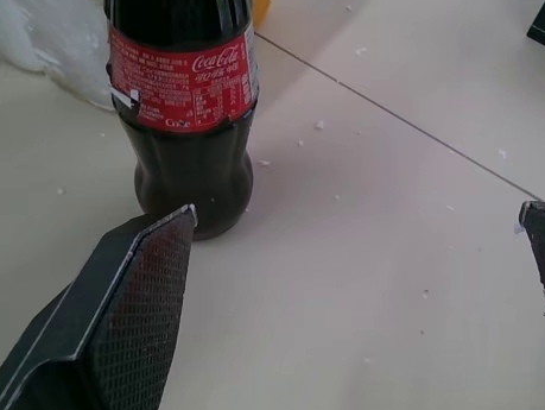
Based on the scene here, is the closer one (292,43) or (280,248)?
(280,248)

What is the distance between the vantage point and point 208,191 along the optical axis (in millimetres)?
214

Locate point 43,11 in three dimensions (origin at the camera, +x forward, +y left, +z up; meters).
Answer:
(0.228, 0.112, 0.095)

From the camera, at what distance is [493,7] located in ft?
1.34

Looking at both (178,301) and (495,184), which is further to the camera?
(495,184)

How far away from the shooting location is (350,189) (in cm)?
26.7

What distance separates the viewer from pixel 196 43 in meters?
0.15

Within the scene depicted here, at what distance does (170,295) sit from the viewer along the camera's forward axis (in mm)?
86

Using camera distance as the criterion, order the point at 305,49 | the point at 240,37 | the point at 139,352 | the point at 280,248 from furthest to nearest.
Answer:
the point at 305,49 > the point at 280,248 > the point at 240,37 > the point at 139,352

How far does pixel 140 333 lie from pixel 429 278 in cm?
19.3

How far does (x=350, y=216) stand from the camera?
10.02 inches

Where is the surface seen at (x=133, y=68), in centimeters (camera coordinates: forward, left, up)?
(15.9, 4.7, 4.7)

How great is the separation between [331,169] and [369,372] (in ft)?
0.39

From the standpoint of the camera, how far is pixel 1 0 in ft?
0.78

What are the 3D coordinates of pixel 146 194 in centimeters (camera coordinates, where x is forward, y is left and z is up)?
(22.1, 5.9, 0.5)

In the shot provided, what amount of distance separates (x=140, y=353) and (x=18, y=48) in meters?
0.25

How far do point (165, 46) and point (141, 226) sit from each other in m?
0.09

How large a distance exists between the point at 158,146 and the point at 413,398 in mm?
150

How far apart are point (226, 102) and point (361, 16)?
0.816 ft

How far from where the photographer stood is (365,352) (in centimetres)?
21.0

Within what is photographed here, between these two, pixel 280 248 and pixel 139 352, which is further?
pixel 280 248

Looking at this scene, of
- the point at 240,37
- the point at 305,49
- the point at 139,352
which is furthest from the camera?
the point at 305,49

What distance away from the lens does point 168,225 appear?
8.5 cm
